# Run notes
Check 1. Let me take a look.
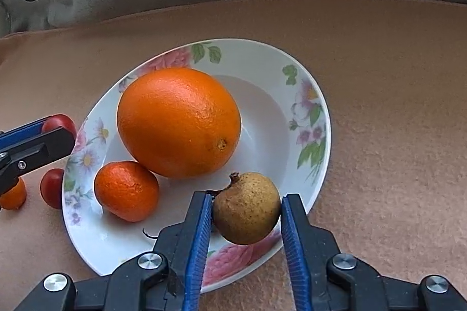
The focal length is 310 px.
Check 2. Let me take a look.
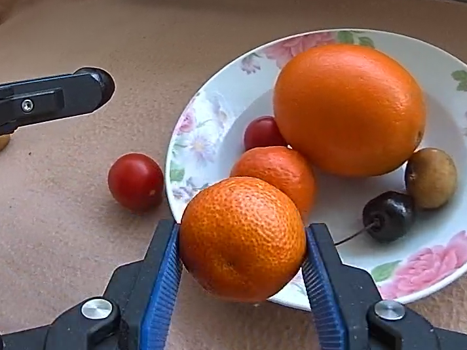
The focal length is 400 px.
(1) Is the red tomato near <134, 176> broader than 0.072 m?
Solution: Nope.
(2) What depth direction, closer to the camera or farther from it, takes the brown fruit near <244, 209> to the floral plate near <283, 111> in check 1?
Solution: Farther.
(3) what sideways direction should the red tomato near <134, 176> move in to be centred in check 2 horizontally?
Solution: Right.
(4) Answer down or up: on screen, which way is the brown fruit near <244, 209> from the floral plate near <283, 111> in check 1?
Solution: Down.
